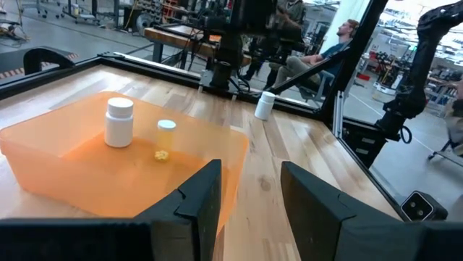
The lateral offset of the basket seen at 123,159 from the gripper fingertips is 0.180 m left.
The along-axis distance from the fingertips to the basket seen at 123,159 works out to 0.225 m.
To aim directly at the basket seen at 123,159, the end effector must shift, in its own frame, down.
